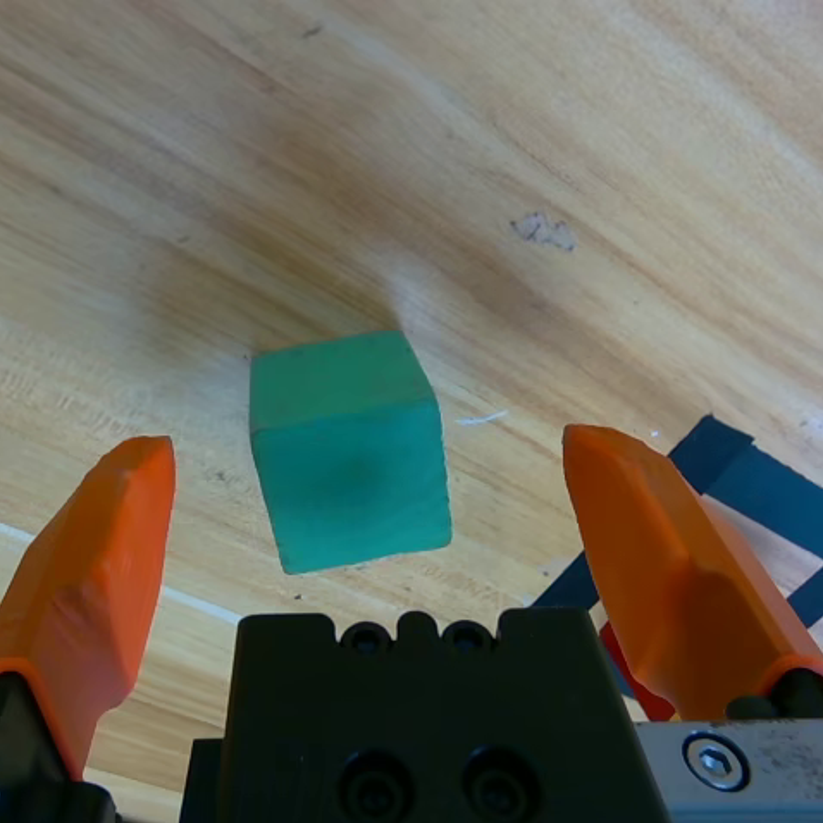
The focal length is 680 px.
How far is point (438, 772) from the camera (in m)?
0.061
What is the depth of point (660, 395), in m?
0.192
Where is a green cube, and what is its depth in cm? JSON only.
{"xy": [343, 412], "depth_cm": 14.2}
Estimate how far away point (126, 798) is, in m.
0.256
